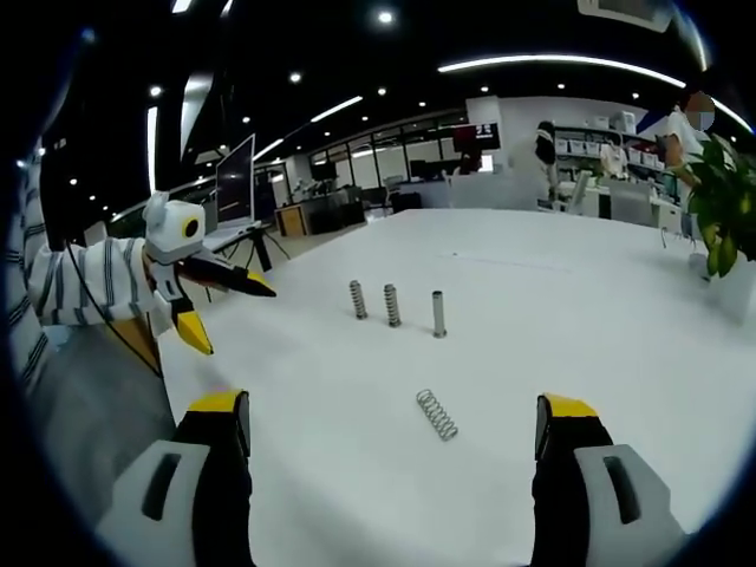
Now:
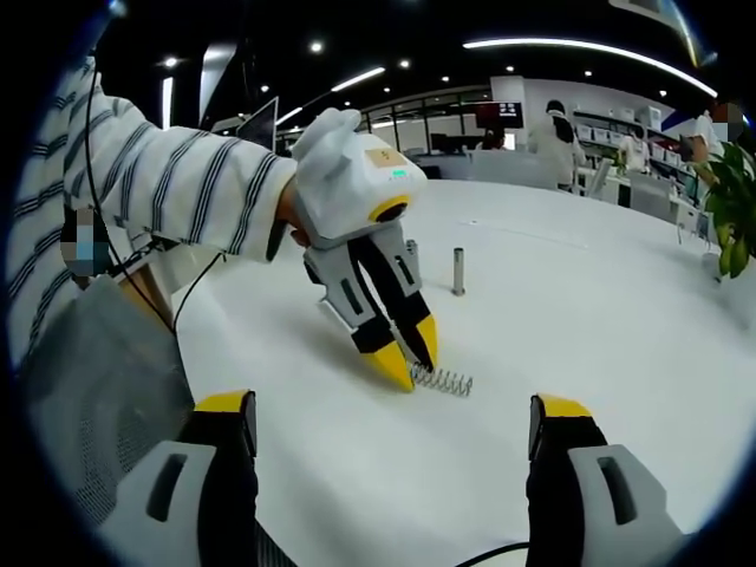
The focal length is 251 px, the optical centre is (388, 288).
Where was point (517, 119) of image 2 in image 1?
[494, 140]
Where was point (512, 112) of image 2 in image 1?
[488, 134]
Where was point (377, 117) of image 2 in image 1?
[357, 146]
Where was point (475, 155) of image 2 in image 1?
[453, 180]
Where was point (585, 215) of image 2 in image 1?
[567, 233]
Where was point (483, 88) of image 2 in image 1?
[459, 110]
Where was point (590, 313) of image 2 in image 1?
[575, 343]
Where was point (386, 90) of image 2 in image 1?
[364, 119]
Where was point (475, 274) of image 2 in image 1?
[456, 313]
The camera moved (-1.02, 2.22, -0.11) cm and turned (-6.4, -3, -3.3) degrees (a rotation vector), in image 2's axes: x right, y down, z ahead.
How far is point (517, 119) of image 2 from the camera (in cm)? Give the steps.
Same point in image 1: (494, 140)
Lens distortion: too large to triangulate
Depth ≈ 230.1 cm
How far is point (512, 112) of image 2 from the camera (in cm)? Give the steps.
Same point in image 1: (488, 134)
Lens distortion: too large to triangulate
Depth ≈ 229.9 cm
